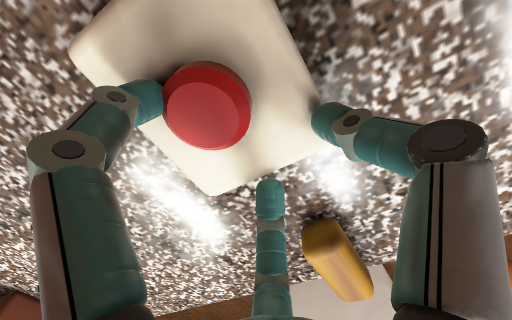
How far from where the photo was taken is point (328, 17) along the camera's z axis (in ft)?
0.407

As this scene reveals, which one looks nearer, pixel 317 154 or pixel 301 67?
pixel 301 67

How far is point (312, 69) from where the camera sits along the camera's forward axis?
14.0 cm

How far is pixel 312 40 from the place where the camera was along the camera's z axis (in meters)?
0.131

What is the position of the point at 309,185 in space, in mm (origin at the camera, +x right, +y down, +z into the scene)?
(43, 21, 194)

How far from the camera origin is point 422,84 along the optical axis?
141mm

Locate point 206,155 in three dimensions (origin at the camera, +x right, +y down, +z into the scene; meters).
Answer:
(-0.030, -0.003, 0.145)

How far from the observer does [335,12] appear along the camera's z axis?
122mm

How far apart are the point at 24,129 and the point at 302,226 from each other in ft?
0.776

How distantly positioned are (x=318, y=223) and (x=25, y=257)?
13.83 inches

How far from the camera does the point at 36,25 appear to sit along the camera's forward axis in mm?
135

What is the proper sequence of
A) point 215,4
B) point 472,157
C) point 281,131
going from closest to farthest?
point 472,157 < point 215,4 < point 281,131

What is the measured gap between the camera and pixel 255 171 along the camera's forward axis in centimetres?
15.0

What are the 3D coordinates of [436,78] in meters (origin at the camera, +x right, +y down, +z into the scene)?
(0.104, -0.047, 0.139)

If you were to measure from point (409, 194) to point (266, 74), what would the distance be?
0.259 feet

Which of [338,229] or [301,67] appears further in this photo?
[338,229]

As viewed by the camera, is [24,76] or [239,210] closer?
[24,76]

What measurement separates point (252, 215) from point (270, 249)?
89 millimetres

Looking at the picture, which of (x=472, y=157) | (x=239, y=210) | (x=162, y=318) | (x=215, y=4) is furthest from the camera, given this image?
(x=162, y=318)

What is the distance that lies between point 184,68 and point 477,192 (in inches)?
4.22

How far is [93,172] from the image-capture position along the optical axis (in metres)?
0.065

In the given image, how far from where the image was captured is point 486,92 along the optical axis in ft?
0.465

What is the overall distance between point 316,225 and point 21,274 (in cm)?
39.5
